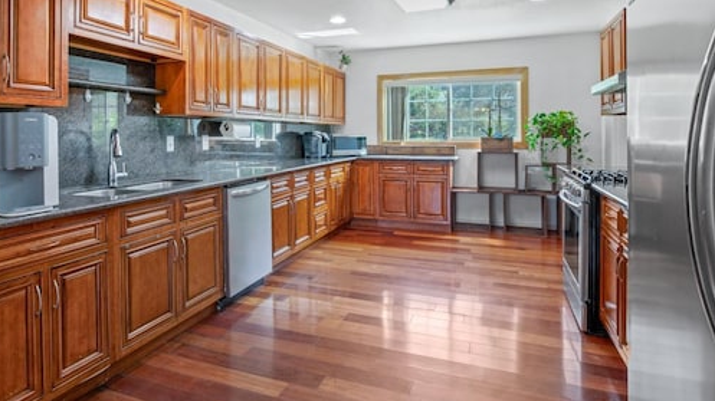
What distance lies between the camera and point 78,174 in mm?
2728

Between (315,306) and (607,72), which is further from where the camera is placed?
(607,72)

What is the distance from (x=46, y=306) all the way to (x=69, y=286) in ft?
0.41

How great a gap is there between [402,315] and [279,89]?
2.56 meters

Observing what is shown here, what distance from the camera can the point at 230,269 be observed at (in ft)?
10.4

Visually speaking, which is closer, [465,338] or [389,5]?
[465,338]

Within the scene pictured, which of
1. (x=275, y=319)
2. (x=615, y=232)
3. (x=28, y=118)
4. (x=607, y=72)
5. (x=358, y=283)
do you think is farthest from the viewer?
(x=607, y=72)

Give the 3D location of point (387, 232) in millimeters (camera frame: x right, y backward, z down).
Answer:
(352, -5761, 376)

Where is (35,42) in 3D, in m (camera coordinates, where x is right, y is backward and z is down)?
(-1.52, -2.06, -0.74)

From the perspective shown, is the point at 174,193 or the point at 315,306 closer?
the point at 174,193

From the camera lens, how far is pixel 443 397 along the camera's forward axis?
2189 mm

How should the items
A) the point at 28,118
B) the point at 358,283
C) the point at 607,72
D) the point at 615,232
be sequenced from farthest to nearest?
the point at 607,72, the point at 358,283, the point at 615,232, the point at 28,118

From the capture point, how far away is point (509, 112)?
6030 millimetres

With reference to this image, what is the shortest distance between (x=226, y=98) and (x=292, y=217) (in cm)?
122

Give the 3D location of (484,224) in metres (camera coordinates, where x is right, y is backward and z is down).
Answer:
(1.57, -6.08, 0.30)

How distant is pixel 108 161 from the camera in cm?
293

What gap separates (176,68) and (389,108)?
3.71 m

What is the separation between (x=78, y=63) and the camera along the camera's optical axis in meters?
2.63

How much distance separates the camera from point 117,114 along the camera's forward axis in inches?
118

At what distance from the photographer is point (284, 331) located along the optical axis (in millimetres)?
2840

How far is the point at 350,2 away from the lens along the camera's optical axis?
4.09 meters

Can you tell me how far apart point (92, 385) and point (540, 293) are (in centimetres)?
295

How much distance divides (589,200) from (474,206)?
321 centimetres
